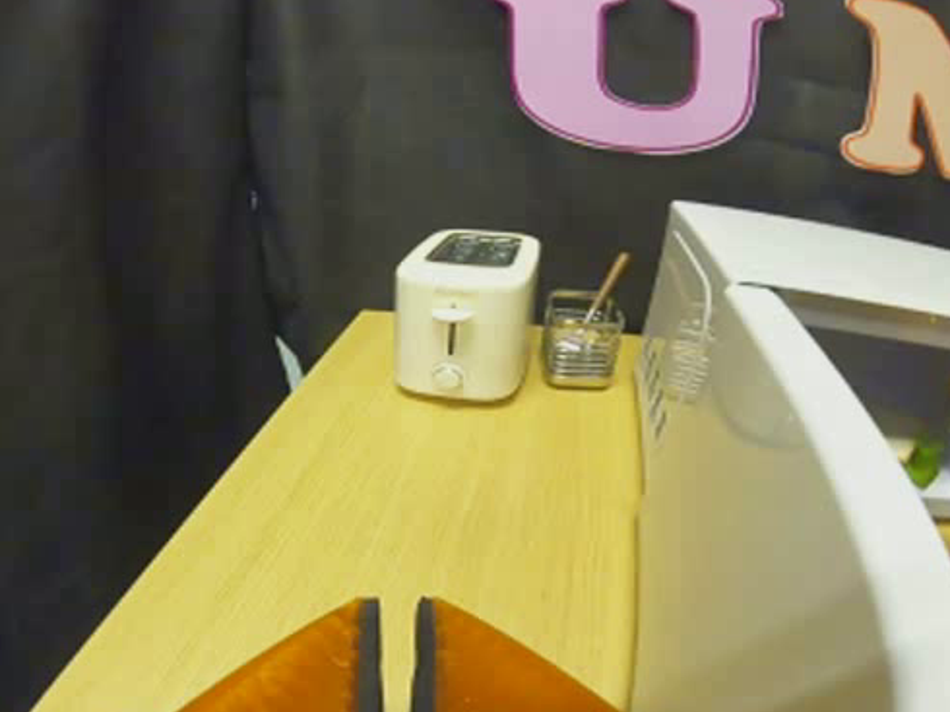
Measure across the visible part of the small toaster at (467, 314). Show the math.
Physical span: about 12.8 cm
Opposite edges: (397, 308), (532, 320)
Span in the image = sqrt((532 - 397)^2 + (320 - 308)^2) = 136 px
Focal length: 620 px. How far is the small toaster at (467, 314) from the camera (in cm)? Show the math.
Depth = focal length * physical span / span in the image = 620 * 12.8 / 136 = 58.4 cm
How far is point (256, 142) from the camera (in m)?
0.730
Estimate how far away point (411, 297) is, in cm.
56.4
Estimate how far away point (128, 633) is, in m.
0.359
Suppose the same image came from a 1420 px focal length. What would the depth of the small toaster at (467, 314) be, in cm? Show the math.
Depth = focal length * physical span / span in the image = 1420 * 12.8 / 136 = 133.6 cm
